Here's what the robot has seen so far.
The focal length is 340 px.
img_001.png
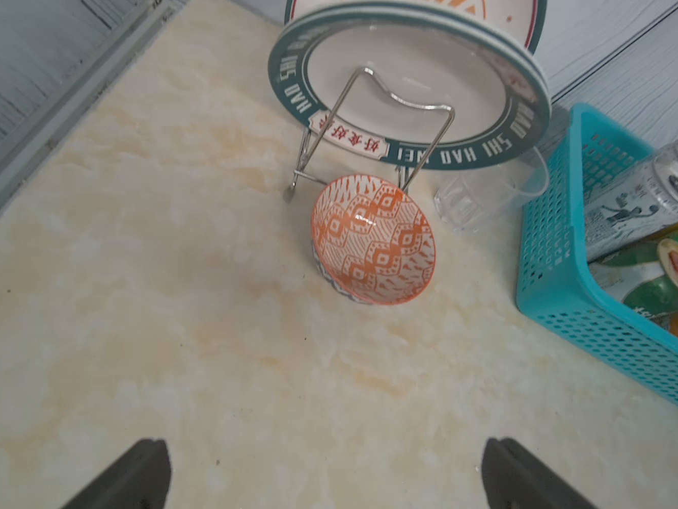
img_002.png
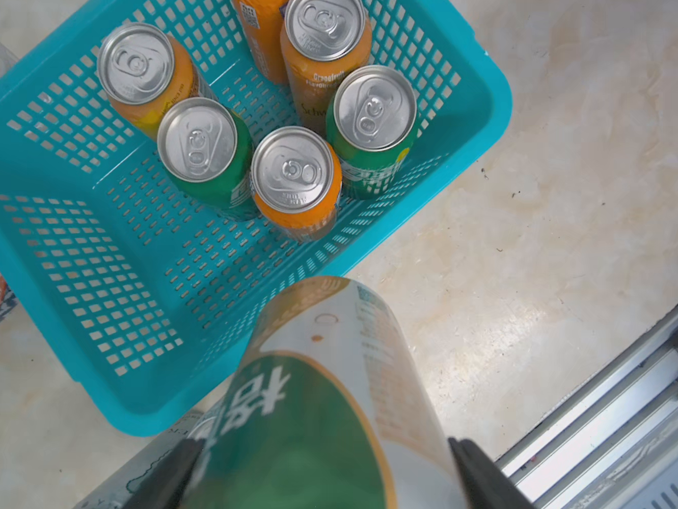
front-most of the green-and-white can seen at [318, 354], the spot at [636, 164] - The green-and-white can seen at [318, 354].
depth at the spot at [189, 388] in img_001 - 24.4 centimetres.
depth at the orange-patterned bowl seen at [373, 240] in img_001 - 34.0 centimetres.
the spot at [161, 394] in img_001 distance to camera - 23.5 centimetres.
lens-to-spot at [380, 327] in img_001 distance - 32.2 centimetres.
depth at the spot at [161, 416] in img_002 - 22.3 centimetres.
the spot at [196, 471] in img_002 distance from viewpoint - 7.4 centimetres.
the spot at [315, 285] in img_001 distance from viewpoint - 31.3 centimetres.
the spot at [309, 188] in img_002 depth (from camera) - 22.1 centimetres.
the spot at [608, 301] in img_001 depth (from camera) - 30.6 centimetres.
